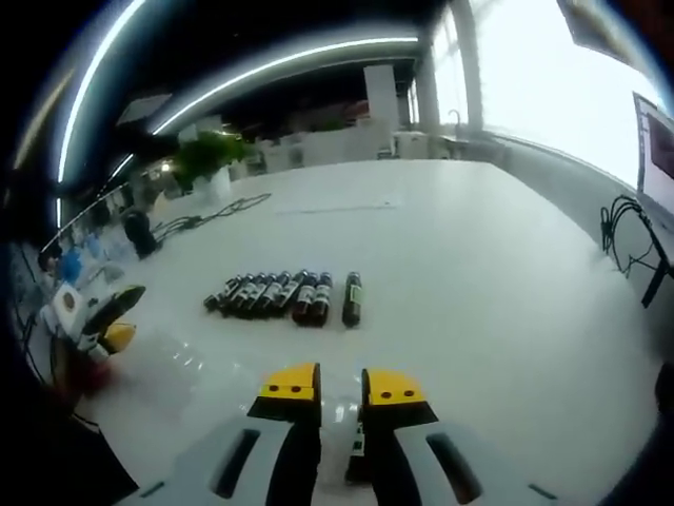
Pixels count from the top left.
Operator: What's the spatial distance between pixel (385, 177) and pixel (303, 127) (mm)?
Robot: It comes to 4430 mm.
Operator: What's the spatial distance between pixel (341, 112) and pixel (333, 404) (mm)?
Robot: It comes to 5020 mm.
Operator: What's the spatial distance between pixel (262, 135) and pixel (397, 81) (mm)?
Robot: It comes to 3221 mm.
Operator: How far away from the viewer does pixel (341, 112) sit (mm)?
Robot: It's about 3987 mm away.
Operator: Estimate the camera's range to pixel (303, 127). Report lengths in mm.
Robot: About 4103 mm from the camera.
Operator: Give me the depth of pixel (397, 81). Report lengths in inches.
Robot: I'd estimate 144 in.
